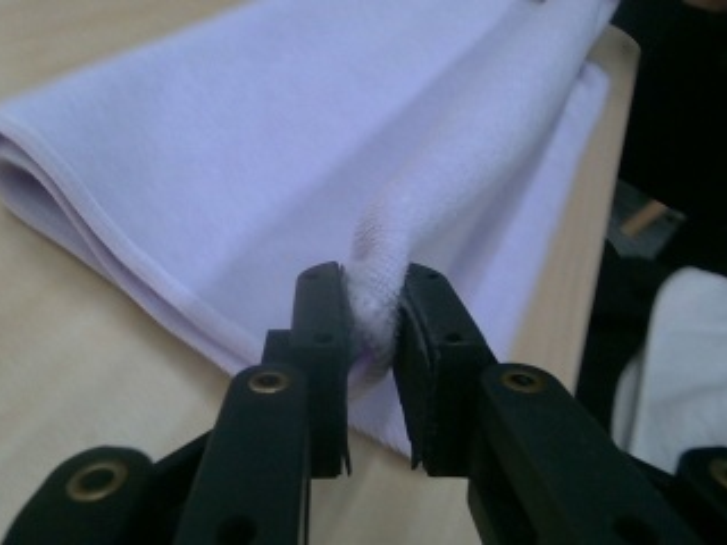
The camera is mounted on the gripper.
Operator: In three-dimensional space, how far apart are the point at <137, 32> and the point at <371, 525>?
Robot: Roughly 9.3 inches.
Operator: How far is the point at <51, 250> from me, looking through this camera?
Robot: About 5.9 inches.
Operator: Is the gap between the camera and the point at <391, 141> smaller than 20 inches?
Robot: Yes
